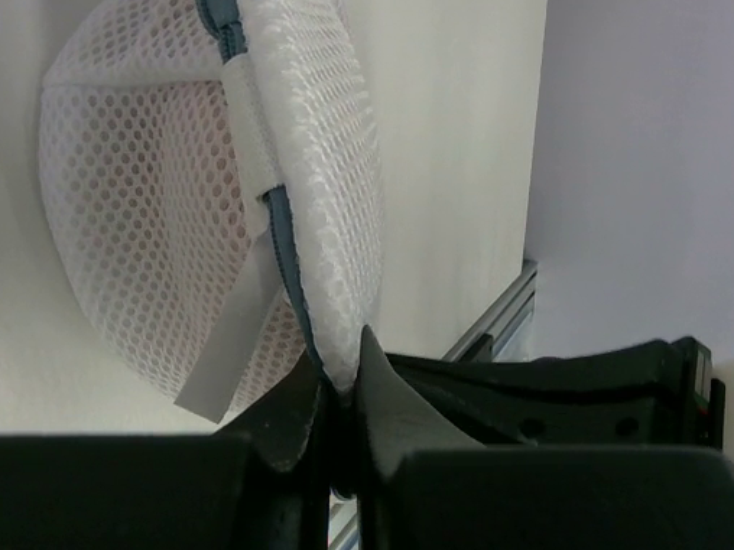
**Report the point-to-point distance between the point at (382, 426) and the point at (273, 90). In cm, please. Use a full sentence.**
The Euclidean distance from the point at (382, 426) to the point at (273, 90) measures 6.7 cm.

**What depth would a depth sensor at the camera report for the point at (273, 90), in cm? Use a full sentence.**
In this image, the depth of the point at (273, 90) is roughly 10.9 cm.

**Can you tell me which is farther away, the point at (159, 52) or the point at (650, 197)? Use a full sentence.**
Comparing the point at (159, 52) with the point at (650, 197), the object at greater depth is the point at (650, 197).

**depth check: the point at (227, 197) beyond the point at (632, 113)? Return a boolean.**
False

**What's the z-distance of the point at (382, 426) from the camera, in cm? Use a full sentence.**
The point at (382, 426) lies at roughly 8.3 cm from the camera.

**Camera-to-point at (3, 127) range, in cm? Use a full sentence.**
The point at (3, 127) has a depth from the camera of 15.5 cm.

